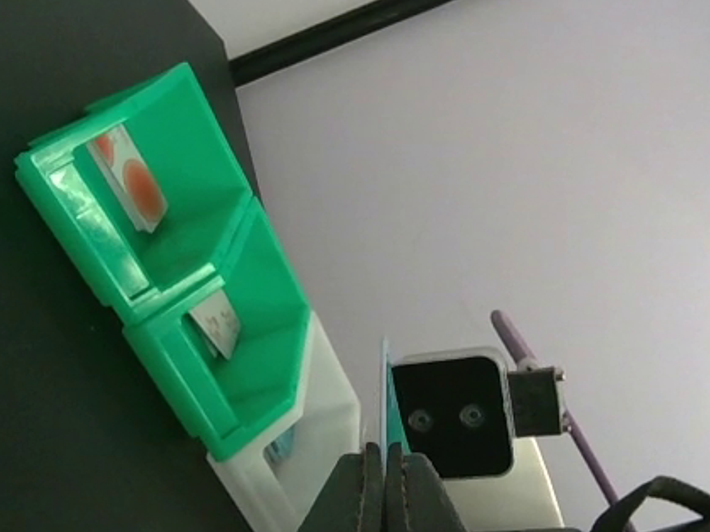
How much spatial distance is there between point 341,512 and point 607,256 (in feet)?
2.499

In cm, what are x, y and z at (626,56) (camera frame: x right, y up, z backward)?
(34.2, 26.4, -81.9)

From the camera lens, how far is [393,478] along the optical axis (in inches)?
3.14

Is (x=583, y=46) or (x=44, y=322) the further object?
(x=583, y=46)

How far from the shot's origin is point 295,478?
0.589 meters

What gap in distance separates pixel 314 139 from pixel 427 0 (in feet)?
0.804

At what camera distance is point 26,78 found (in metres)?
0.446

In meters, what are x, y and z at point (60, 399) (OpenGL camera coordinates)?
(-0.165, -0.074, -0.378)

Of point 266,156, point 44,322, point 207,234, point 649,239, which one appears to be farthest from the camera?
point 266,156

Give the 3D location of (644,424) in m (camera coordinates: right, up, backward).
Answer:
(0.319, -0.175, -0.721)

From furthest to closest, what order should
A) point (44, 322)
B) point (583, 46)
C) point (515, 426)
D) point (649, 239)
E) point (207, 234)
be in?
point (583, 46)
point (649, 239)
point (207, 234)
point (44, 322)
point (515, 426)

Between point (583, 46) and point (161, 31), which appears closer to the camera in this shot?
point (161, 31)

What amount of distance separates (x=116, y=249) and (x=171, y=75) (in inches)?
5.78

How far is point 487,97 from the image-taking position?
33.92 inches

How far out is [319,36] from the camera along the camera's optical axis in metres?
0.930

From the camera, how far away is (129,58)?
605 mm

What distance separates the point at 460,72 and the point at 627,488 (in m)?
0.552

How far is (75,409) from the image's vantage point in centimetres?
38.5

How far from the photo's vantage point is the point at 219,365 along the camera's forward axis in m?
0.555

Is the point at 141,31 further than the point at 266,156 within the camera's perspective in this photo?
No

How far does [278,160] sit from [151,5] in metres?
0.283

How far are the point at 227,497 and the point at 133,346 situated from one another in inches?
5.91

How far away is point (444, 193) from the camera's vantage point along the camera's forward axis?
848 mm
